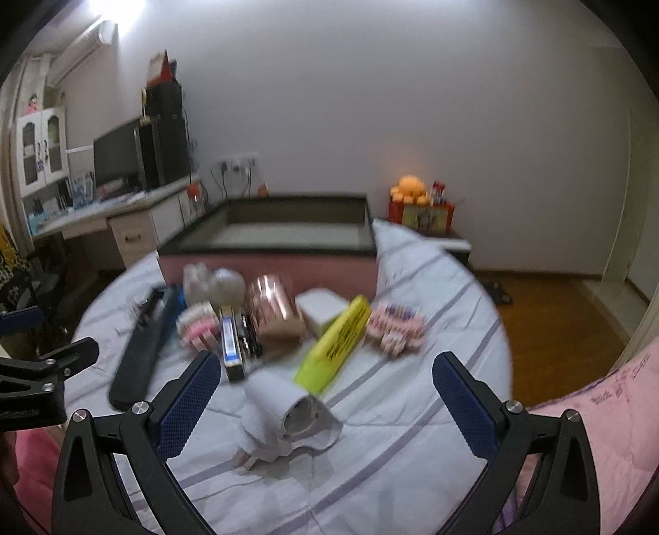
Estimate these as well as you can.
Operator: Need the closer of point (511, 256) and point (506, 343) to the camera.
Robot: Point (506, 343)
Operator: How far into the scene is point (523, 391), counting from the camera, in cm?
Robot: ~79.1 centimetres
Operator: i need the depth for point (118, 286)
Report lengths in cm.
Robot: ~29.8 centimetres
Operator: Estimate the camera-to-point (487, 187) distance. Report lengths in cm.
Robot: ~124.8 centimetres
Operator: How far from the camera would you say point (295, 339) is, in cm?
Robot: ~22.0 centimetres
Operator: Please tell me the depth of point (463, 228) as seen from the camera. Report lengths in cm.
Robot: ~140.4 centimetres
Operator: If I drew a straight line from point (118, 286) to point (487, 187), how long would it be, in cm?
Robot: ~172.5 centimetres
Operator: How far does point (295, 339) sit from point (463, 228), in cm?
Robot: ~153.6 centimetres
